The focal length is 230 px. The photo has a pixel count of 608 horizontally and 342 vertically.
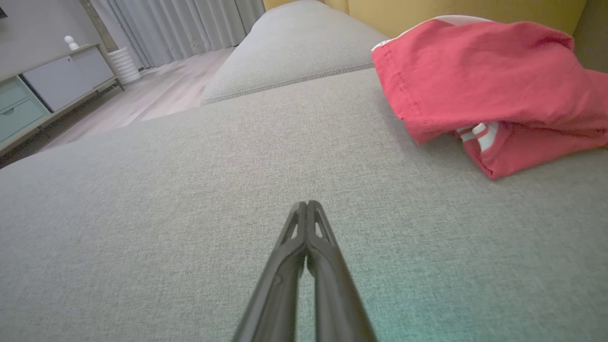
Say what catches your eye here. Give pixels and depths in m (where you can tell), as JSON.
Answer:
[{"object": "garment", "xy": [489, 86], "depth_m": 0.171}, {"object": "low cabinet", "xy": [42, 90]}]

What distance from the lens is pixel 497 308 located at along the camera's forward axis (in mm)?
114

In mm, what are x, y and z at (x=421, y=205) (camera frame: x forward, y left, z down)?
(160, -80, 11)

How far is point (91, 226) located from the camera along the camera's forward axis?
0.677 feet

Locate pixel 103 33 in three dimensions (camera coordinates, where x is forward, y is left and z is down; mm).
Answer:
(2554, 2314, -1805)

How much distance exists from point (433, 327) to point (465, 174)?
0.374ft

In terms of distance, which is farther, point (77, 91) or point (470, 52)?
point (77, 91)

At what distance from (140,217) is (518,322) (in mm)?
268

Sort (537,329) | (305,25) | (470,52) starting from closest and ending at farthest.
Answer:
(537,329) → (470,52) → (305,25)

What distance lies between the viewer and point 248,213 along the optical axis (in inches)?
7.14

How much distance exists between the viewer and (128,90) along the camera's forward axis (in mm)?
2489

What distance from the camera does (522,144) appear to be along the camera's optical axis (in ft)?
0.54

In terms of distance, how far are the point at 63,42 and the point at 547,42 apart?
354.7cm

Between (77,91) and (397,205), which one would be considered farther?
(77,91)

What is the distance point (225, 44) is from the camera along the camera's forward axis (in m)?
3.26

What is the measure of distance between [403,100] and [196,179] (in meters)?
0.20

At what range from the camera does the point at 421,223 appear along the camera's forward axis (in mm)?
152

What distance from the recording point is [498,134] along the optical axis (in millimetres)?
163
